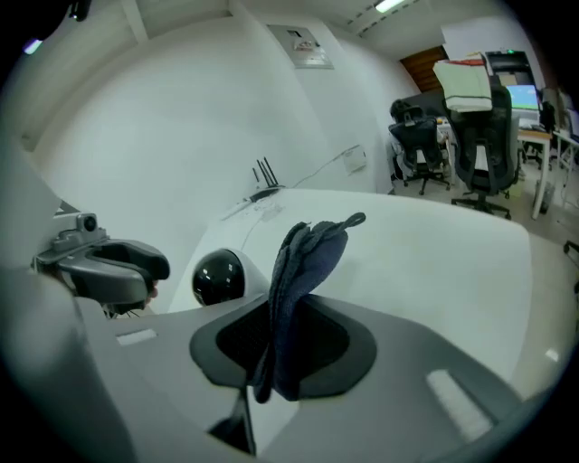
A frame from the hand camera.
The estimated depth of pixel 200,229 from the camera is 36.8 inches.
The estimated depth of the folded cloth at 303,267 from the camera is 3.8 inches.
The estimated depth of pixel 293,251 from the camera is 3.8 inches.
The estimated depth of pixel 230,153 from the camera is 35.0 inches.
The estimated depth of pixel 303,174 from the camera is 40.6 inches.
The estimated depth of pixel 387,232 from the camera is 7.5 inches.
